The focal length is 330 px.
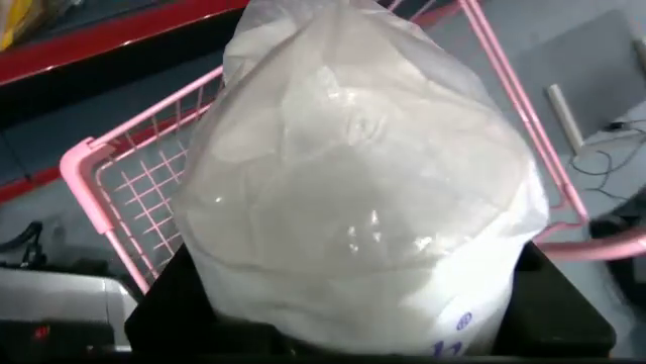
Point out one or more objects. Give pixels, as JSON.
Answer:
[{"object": "tissue pack", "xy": [364, 202]}, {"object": "cart", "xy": [91, 173]}]

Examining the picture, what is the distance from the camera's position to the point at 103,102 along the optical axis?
86.9 centimetres

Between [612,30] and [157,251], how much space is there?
2.06 m

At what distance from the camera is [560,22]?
1.41m

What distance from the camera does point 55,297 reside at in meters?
0.70

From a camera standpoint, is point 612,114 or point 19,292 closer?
point 19,292

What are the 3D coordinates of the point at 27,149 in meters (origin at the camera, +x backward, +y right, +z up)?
(-0.829, -0.721, 0.085)

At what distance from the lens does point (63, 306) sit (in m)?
0.70

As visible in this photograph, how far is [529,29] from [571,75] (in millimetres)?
291

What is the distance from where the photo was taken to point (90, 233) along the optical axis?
96.5 centimetres

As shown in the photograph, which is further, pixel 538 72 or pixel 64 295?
pixel 538 72

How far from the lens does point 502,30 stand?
1.32 metres

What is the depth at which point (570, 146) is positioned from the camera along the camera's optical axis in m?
1.41

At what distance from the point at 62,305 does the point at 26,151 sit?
1.328 feet

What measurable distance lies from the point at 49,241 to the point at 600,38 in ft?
7.33

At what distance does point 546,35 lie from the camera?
1.39m

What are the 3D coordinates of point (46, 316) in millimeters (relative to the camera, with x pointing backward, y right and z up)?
(-693, -562, -276)

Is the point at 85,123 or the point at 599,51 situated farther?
the point at 599,51
